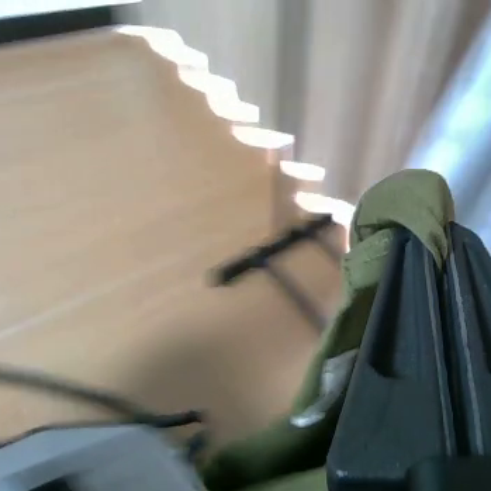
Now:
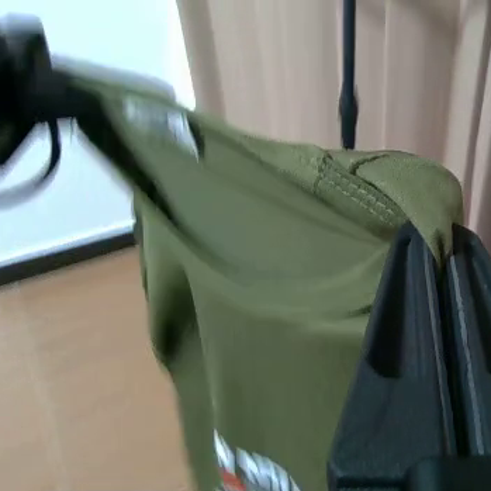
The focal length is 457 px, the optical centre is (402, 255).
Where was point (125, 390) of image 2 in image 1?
[48, 195]
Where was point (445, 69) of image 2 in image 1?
out of view
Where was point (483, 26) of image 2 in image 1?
out of view
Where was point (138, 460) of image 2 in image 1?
[71, 265]
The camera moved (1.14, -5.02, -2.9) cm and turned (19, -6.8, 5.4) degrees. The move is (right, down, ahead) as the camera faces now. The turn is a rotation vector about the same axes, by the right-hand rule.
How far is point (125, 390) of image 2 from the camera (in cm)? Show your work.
Same point in image 1: (48, 195)
Lens distortion: too large to triangulate
Depth ≈ 124.5 cm
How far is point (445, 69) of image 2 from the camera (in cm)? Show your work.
Same point in image 1: out of view, so can't triangulate
Depth ≈ 70.4 cm
